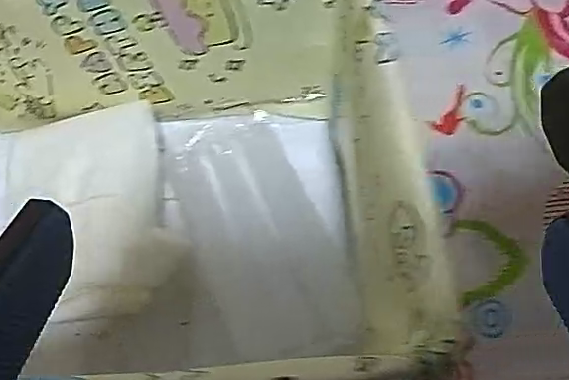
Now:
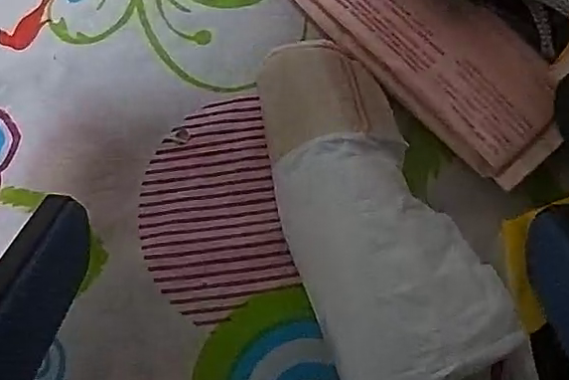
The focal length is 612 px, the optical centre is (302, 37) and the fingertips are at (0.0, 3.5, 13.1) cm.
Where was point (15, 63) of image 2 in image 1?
[447, 143]
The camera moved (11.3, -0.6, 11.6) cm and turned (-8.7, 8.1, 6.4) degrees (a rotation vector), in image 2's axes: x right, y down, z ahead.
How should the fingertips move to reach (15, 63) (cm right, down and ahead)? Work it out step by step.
Match in image 1: (447, 143)
Lens distortion: too large to triangulate
Estimated depth ≈ 16.3 cm
Right of the camera ≈ -8.3 cm
Down from the camera ≈ 0.8 cm
From the fingertips = (right, down, depth) - fingertips = (-8.3, 0.8, 16.3) - (0.0, 3.5, 13.1) = (-8.3, -2.7, 3.2) cm
Would the fingertips close on that exact spot? no
